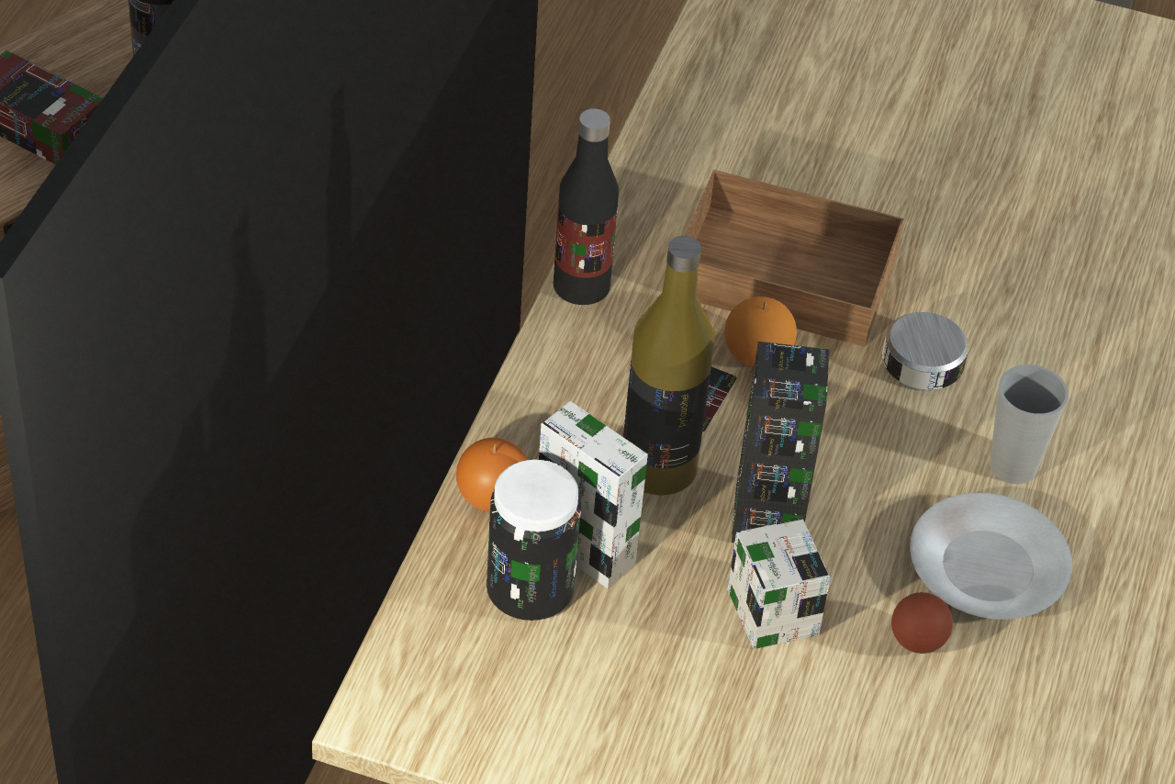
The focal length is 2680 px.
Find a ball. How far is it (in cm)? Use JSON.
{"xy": [922, 622], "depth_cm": 246.2}
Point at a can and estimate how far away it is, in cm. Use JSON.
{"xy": [924, 351], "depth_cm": 271.9}
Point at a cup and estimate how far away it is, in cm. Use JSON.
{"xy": [1025, 420], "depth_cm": 257.1}
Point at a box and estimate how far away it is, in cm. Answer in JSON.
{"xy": [600, 488], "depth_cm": 244.4}
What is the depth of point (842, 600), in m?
2.54
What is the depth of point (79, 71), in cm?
356.2
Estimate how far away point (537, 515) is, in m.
2.40
